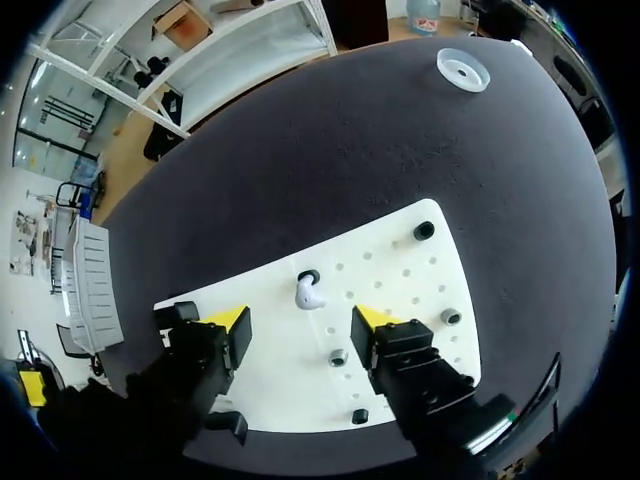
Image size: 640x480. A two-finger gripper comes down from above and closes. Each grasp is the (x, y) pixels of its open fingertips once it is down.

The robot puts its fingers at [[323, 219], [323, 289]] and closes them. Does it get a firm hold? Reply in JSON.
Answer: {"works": false, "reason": "finger_hits_object"}

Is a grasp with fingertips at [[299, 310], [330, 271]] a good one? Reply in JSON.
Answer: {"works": true}

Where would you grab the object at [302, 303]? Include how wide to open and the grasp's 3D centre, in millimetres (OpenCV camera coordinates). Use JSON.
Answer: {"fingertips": [[290, 298], [334, 275]], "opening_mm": 34, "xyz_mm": [3, 35, 136]}

